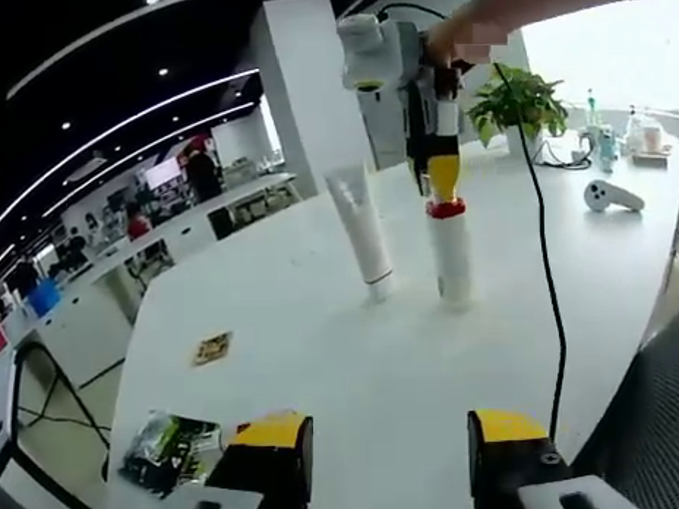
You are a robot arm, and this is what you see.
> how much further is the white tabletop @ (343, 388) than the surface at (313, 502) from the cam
11.1 cm
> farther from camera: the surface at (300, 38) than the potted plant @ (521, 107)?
yes
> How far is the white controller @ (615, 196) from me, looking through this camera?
40.6 cm
